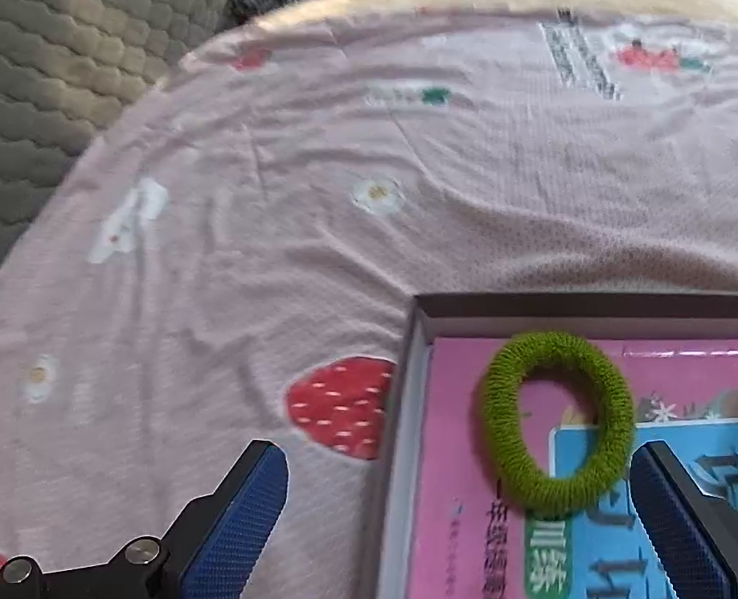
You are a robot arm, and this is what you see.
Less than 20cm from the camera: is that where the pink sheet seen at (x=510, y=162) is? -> No
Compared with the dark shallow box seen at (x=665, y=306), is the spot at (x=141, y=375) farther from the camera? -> Yes
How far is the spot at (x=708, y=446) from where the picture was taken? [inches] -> 7.2in
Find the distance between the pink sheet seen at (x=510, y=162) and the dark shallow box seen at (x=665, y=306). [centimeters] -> 15.9cm
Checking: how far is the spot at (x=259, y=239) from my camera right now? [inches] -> 13.1in
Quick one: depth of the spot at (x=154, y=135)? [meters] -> 0.468m
